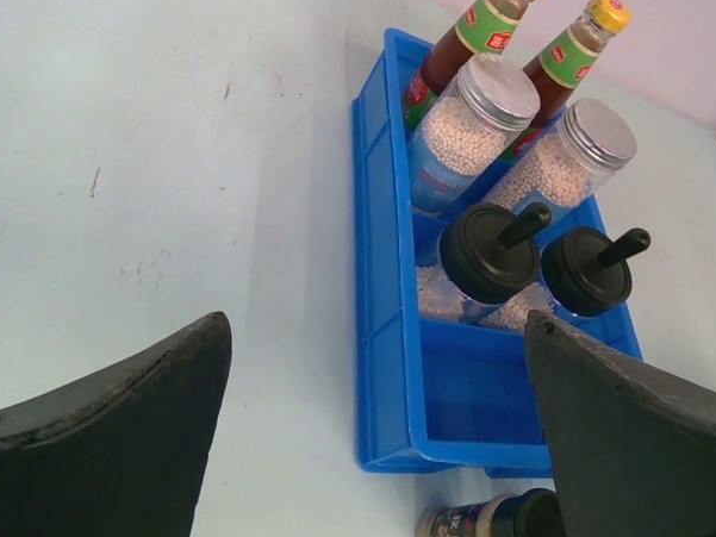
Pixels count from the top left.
<question>Find the distance between the spot at pixel (349, 320) and the camera.</question>
<answer>38.1 cm</answer>
<question>Find the distance between the spot at pixel (70, 404) and the camera.</question>
<answer>8.5 cm</answer>
<question>Find the distance between the spot at pixel (111, 145) and the camera.</question>
<answer>36.8 cm</answer>
<question>Find the distance between the spot at pixel (51, 344) and the camera.</question>
<answer>29.6 cm</answer>
<question>Find the distance between the spot at pixel (642, 106) and the camera.</question>
<answer>76.1 cm</answer>
<question>Find the distance between the spot at pixel (566, 350) and the camera.</question>
<answer>11.4 cm</answer>
<question>Estimate the distance from the camera to the spot at pixel (142, 129).</question>
<answer>38.5 cm</answer>
<question>What is the distance between the spot at pixel (111, 145) and the spot at pixel (642, 106), measured point to point?</question>
<answer>74.6 cm</answer>
